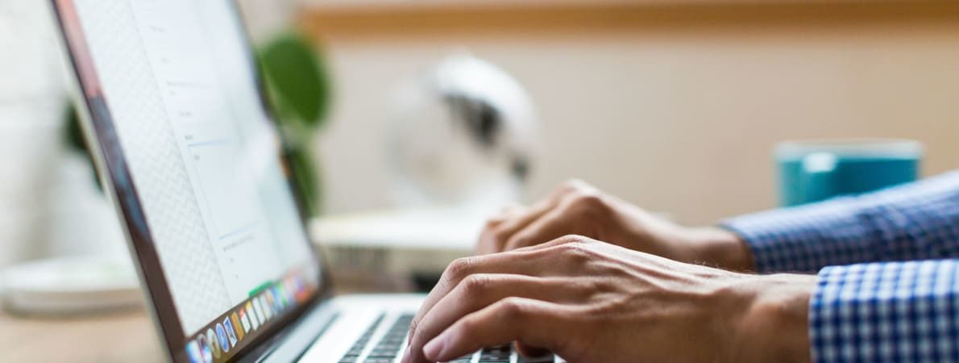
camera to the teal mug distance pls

From where the picture was taken, the teal mug is about 1108mm away.

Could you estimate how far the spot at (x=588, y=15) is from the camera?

The spot at (x=588, y=15) sits 1631mm from the camera.

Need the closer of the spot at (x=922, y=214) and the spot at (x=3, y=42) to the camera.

Comparing the spot at (x=922, y=214) with the spot at (x=3, y=42), the nearer to the camera is the spot at (x=922, y=214).

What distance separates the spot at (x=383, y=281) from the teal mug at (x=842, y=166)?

A straight line from the spot at (x=383, y=281) to the teal mug at (x=842, y=166) would be 398mm long.

